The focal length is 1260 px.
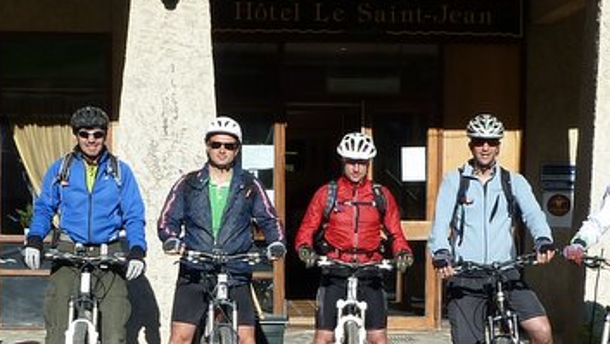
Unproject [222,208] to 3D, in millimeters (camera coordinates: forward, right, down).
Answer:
(7772, -508, 224)

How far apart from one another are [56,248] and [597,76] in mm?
4293

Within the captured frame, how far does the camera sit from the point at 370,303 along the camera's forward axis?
793cm

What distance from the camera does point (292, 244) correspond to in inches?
531

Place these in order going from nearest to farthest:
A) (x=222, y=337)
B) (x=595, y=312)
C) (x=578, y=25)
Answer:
1. (x=222, y=337)
2. (x=595, y=312)
3. (x=578, y=25)

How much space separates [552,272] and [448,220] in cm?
516

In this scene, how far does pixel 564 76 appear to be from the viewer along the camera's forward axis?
12.7 m

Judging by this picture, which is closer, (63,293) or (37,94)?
(63,293)

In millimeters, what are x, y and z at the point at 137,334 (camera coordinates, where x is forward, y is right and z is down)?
(9558, -1263, 1228)

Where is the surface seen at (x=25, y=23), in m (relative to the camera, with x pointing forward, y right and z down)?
(12.71, -2.77, -1.47)

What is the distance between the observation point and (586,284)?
9520 millimetres

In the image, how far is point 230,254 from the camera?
7.63 metres

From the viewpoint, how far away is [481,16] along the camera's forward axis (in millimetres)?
12782

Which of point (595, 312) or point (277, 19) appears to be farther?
point (277, 19)

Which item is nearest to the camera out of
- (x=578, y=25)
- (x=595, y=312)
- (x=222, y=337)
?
(x=222, y=337)

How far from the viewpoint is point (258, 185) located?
7822 millimetres

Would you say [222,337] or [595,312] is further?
[595,312]

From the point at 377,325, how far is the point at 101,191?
191cm

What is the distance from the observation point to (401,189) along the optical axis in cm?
1290

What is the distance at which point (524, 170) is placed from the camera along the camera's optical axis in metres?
12.8

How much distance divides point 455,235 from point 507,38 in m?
5.55

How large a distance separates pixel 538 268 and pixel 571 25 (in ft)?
8.25

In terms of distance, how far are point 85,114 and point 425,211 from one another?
5.93 m
